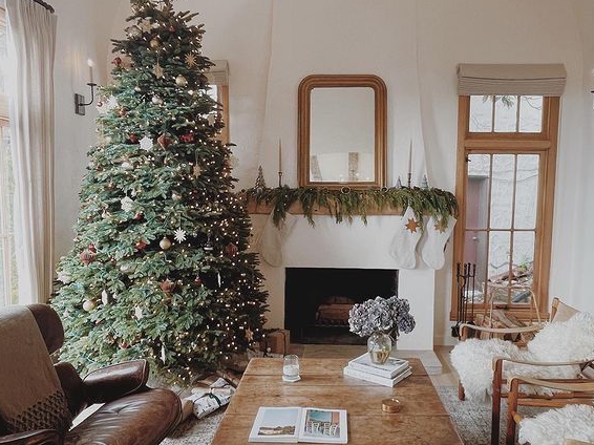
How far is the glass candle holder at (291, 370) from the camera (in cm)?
239.6
